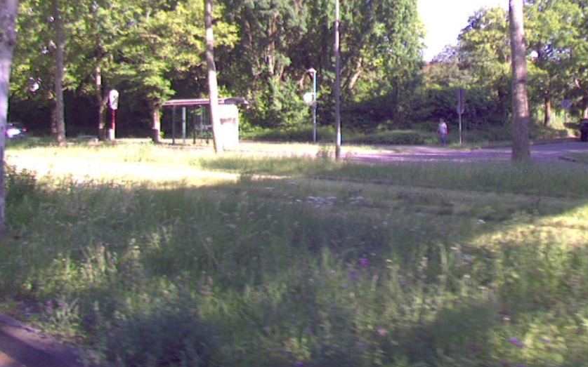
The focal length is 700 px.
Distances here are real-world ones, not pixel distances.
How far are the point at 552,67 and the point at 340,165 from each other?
38.5 m

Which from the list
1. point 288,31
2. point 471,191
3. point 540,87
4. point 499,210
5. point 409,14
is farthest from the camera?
point 540,87

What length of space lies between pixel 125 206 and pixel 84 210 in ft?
1.88

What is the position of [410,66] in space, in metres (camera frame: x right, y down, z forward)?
(7.78, -7.54, 45.48)

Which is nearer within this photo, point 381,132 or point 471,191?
point 471,191

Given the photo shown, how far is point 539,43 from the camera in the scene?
5092 centimetres

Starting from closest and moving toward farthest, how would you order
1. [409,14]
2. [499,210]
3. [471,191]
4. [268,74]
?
[499,210] < [471,191] < [409,14] < [268,74]

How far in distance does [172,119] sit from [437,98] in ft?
72.3

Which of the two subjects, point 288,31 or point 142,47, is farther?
point 142,47

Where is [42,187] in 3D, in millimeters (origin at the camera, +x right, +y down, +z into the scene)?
(-3678, 22, 11159)

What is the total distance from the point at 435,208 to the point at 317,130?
117ft

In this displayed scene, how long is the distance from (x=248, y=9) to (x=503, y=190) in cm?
3581

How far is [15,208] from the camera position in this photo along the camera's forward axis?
8540mm

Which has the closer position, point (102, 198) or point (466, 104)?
point (102, 198)

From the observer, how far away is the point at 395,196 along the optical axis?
11.5 m

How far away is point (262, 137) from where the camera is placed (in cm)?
4858

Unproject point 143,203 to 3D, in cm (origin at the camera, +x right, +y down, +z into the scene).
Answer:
(-188, 22, 942)

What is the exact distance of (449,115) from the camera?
152 ft

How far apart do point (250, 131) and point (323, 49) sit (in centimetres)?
775

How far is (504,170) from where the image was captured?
45.0 feet

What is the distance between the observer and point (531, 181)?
1292 cm

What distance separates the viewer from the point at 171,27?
42593 millimetres

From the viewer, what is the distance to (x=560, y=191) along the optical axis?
1190 cm
